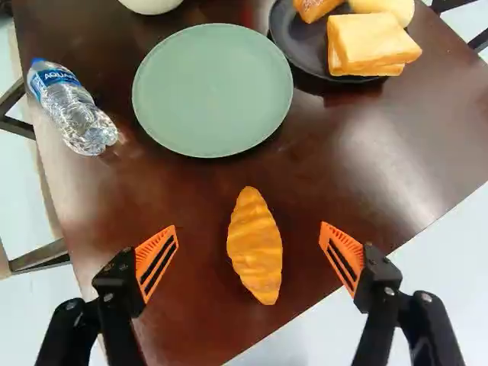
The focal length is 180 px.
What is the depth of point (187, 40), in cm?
31.7
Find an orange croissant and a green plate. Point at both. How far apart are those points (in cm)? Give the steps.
Orange croissant: pixel (255, 248), depth ~ 20.6 cm
Green plate: pixel (212, 88), depth ~ 30.1 cm
Offset across the image ~ 24.4 cm
Depth offset = 30.1 - 20.6 = 9.5 cm
Total distance = sqrt(offset across the image**2 + depth offset**2) = sqrt(24.4**2 + 9.5**2) = 26.2 cm
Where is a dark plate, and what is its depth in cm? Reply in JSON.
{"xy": [302, 41], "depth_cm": 32.7}
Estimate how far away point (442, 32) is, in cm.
33.4
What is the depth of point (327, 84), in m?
0.308
